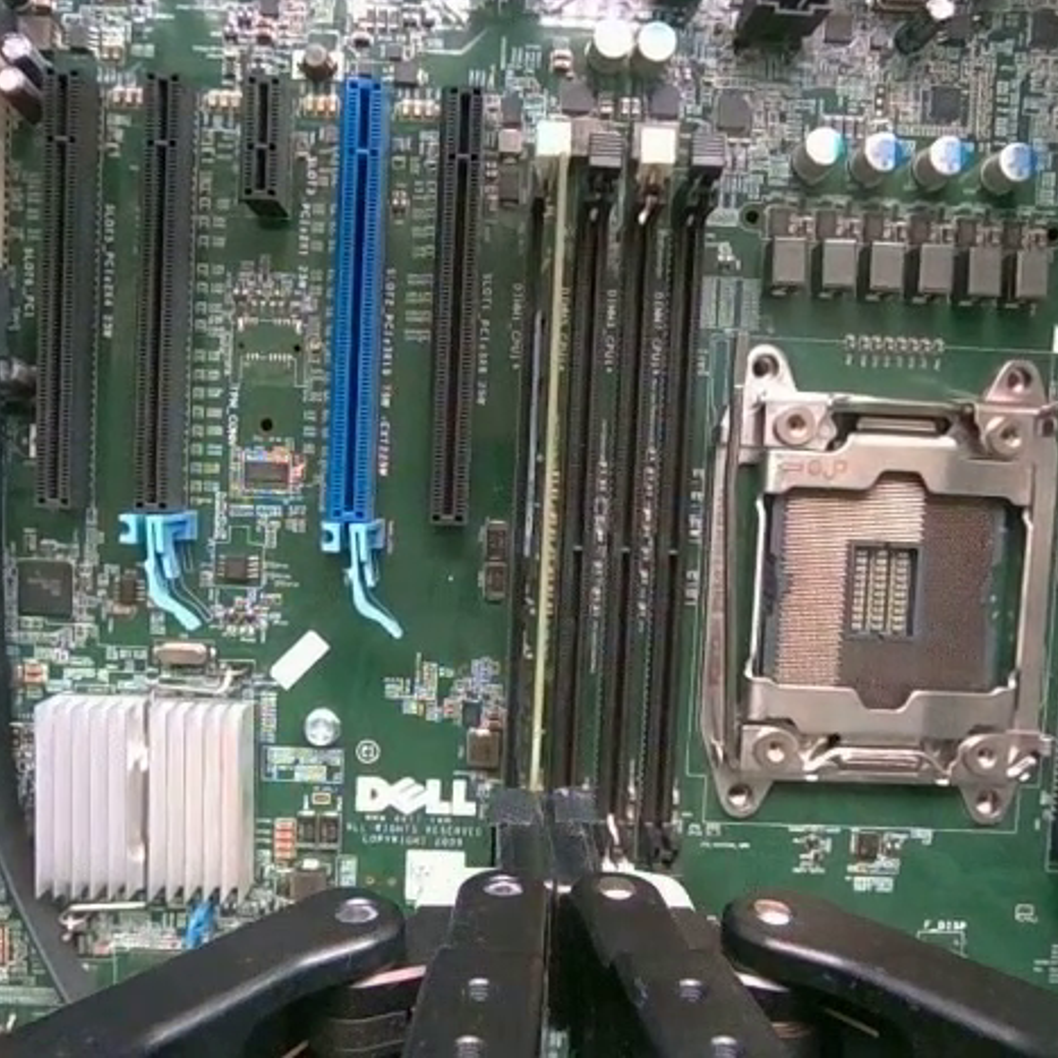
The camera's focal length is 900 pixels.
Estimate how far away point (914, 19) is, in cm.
18.5
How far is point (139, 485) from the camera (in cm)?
18.8
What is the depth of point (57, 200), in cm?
18.3
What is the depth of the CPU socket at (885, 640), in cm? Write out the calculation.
Actual size: about 8.3 cm
Edge pixels: (878, 783), (898, 401)
Apparent size = sqrt((898 - 878)^2 + (783 - 401)^2) = 383 px
Depth = focal length * actual size / apparent size = 900 * 8.3 / 383 = 19.5 cm
